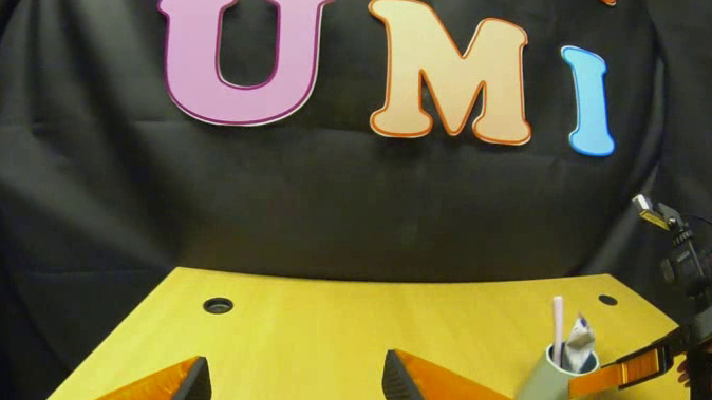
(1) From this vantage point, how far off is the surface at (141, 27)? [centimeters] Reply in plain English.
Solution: From the viewpoint of this photo, the surface at (141, 27) is 44.2 cm away.
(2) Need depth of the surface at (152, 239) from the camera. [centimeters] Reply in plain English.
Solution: Relative to the camera, the surface at (152, 239) sits at a depth of 56.4 cm.
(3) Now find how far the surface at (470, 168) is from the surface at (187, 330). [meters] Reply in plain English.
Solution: The distance of the surface at (187, 330) from the surface at (470, 168) is about 0.598 m.
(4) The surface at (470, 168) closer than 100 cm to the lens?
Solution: yes
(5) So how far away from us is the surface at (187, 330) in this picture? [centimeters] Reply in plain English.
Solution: The surface at (187, 330) is at a depth of 43.6 cm.
